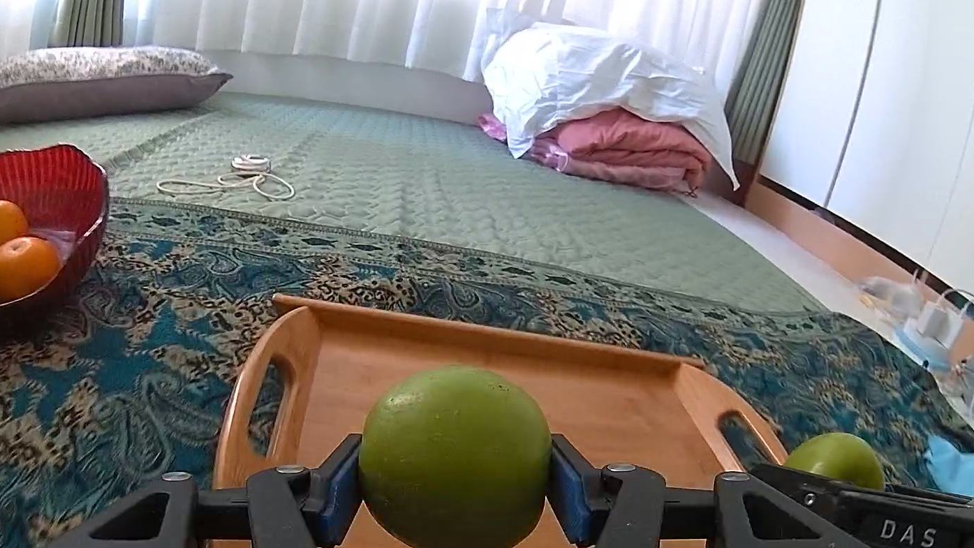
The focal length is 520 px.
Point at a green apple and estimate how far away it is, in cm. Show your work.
Position in the image: (455, 461)
Edge pixels: (360, 448), (548, 475)
Span in pixels = sqrt((548 - 360)**2 + (475 - 448)**2) = 190 px
True span ~ 4.6 cm
Distance from the camera = focal length * true span / span in pixels = 520 * 4.6 / 190 = 12.6 cm
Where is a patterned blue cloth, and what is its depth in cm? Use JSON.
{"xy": [78, 381], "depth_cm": 27.2}
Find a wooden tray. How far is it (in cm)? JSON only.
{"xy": [602, 395], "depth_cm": 39.6}
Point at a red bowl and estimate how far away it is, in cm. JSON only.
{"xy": [54, 200], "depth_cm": 37.0}
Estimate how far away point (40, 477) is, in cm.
20.3
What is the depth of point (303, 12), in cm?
133.3
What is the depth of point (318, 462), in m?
0.273
